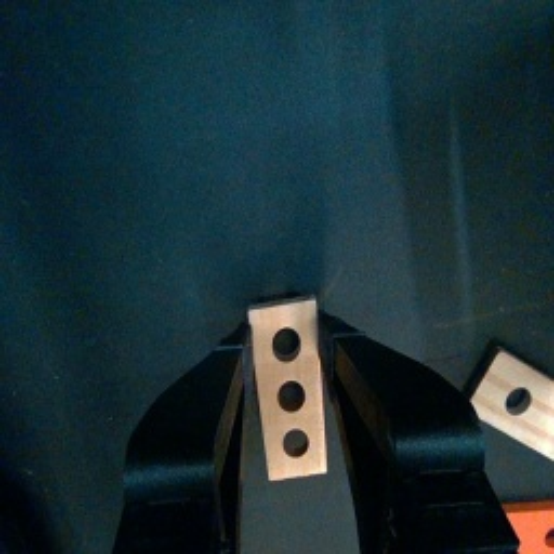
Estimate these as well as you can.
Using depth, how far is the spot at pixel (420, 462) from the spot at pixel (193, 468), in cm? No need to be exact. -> My estimate is 5 cm.
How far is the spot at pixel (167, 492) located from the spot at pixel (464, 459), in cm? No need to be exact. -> Approximately 6 cm.
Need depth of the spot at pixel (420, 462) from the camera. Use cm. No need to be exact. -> Close to 7 cm.
